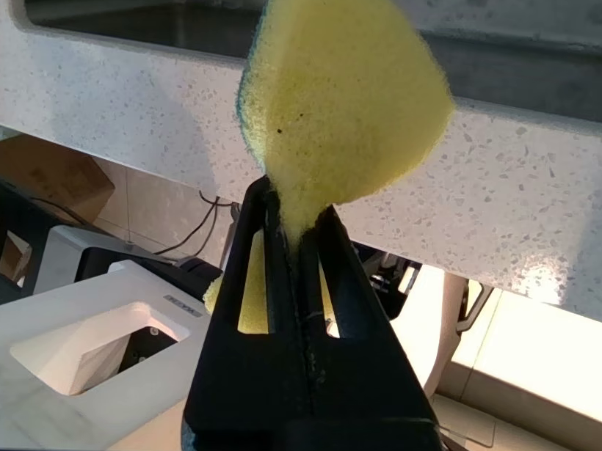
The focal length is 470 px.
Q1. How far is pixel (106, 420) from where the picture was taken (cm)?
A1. Close to 26.5cm.

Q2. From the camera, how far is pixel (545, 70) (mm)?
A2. Pixel (545, 70) sits about 357mm away.

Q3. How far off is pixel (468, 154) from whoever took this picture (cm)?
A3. 27.4cm or so.

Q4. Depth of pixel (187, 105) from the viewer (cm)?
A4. It's about 33.6cm away.

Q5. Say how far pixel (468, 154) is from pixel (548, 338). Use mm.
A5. Close to 1107mm.

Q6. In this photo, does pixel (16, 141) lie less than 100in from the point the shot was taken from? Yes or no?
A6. Yes.

